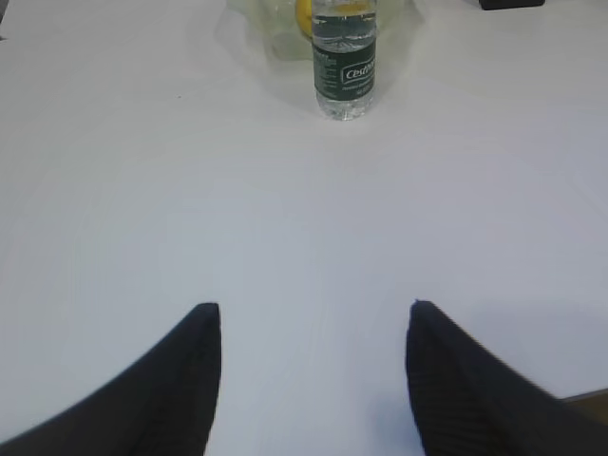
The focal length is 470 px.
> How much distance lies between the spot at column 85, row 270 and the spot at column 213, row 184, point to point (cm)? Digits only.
13.5
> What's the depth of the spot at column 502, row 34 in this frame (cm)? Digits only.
55.6
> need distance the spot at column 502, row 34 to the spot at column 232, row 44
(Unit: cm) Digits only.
32.6
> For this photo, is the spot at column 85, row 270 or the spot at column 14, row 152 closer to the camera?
spot at column 85, row 270
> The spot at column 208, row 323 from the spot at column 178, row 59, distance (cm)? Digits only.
54.2
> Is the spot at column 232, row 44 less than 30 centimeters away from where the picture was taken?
No.
